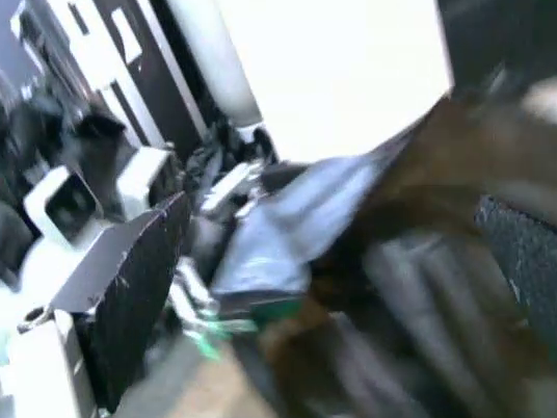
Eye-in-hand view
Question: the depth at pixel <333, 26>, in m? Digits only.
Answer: 0.554

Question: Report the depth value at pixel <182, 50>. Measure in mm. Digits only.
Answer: 1108

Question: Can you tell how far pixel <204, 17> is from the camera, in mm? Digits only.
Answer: 1000

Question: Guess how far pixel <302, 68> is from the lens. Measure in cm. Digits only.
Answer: 64.1

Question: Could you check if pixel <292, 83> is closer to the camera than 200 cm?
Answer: yes

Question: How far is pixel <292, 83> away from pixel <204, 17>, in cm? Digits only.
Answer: 46.9

